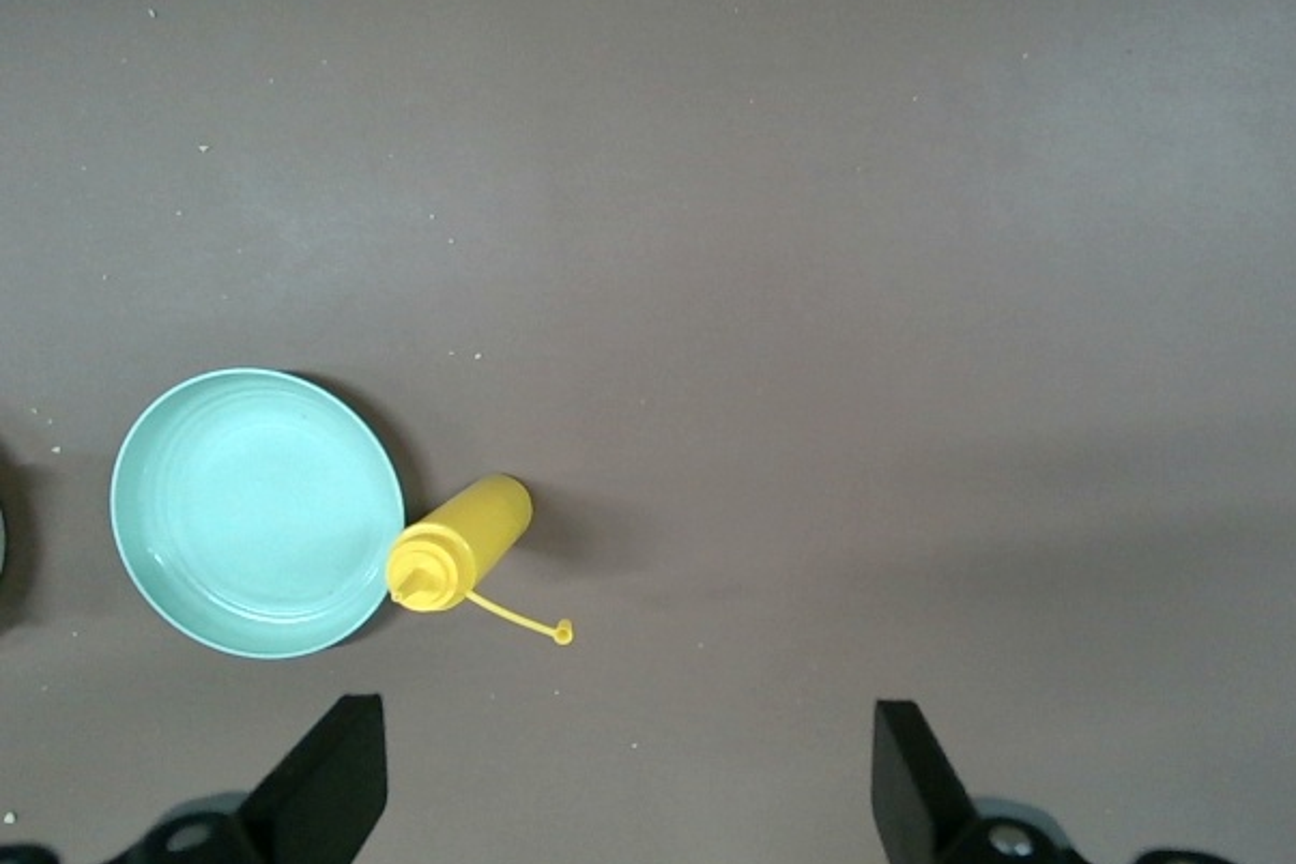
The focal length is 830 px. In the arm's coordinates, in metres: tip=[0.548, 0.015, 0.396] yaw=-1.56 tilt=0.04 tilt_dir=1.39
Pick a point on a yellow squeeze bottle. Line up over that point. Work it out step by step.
Yellow squeeze bottle: pixel (445, 551)
Where the gripper would land: (694, 441)
Gap right in the picture ~ -0.122 m
Gap up in the picture ~ -0.035 m
Picture right, in the arm's axes = (cos(yaw), sin(yaw)) = (cos(-1.56), sin(-1.56)) = (0.011, -1.000)
Picture up, in the arm's axes = (-sin(yaw), cos(yaw)) = (1.000, 0.011)
Move = gap right * picture right + gap up * picture up = -0.122 * (0.011, -1.000) + (-0.035) * (1.000, 0.011) = (-0.036, 0.122) m
Target = tip + move = (0.548, 0.015) + (-0.036, 0.122) = (0.512, 0.137) m
Distance to move = sqrt((-0.036)**2 + 0.122**2) = 0.127 m
Already lined up (within 0.02 m)? 0.127 >= 0.02, so no
